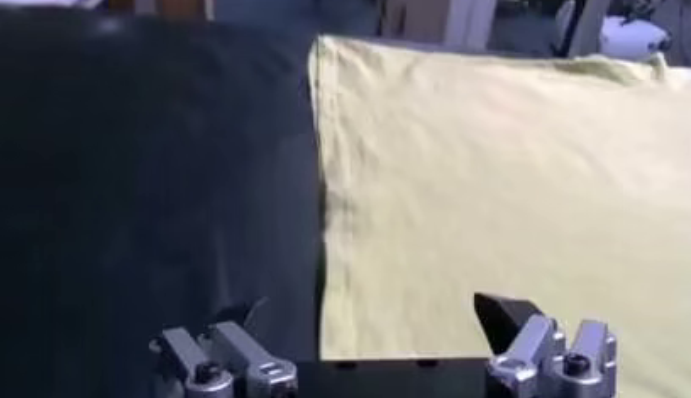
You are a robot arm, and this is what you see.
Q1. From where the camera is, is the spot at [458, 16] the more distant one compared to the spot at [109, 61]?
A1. yes

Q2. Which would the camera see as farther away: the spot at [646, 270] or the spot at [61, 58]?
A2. spot at [61, 58]

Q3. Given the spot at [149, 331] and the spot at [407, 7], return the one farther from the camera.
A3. spot at [407, 7]

